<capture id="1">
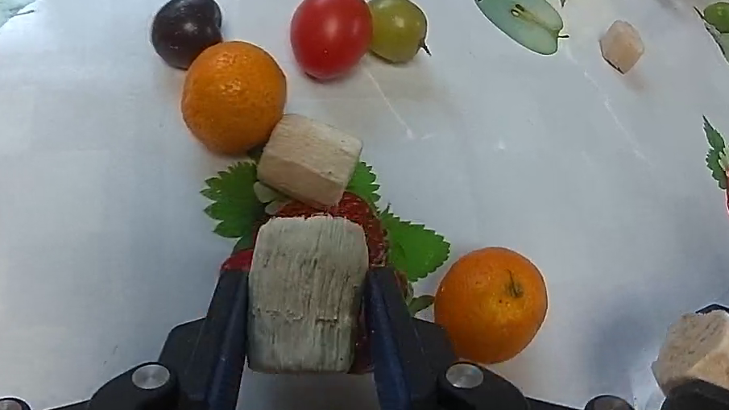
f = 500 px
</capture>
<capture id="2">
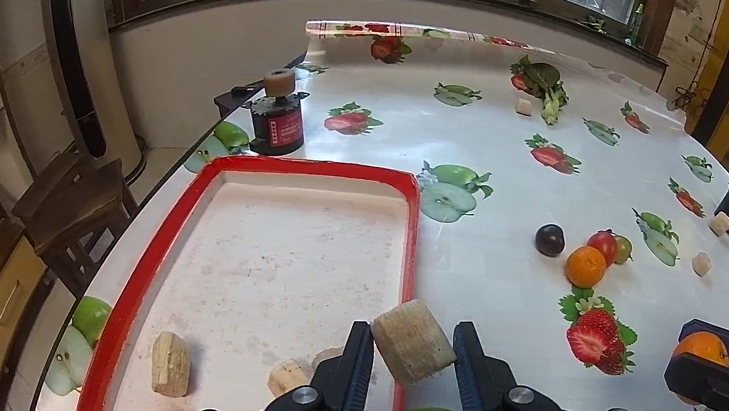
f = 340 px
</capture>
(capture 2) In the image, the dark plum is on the right.
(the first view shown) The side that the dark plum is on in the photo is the left.
